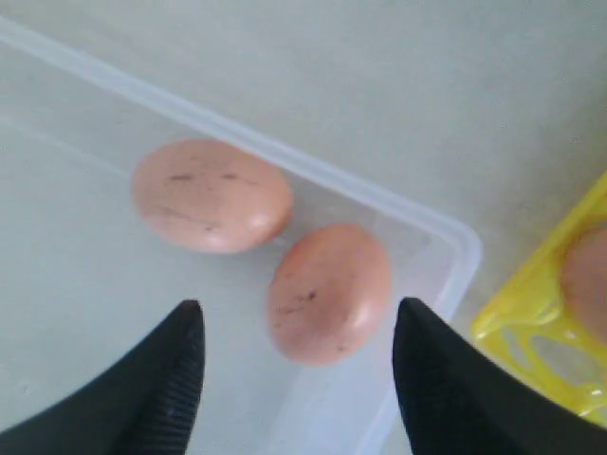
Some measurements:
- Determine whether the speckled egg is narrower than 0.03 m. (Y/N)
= N.
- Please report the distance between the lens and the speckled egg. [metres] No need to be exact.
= 0.16
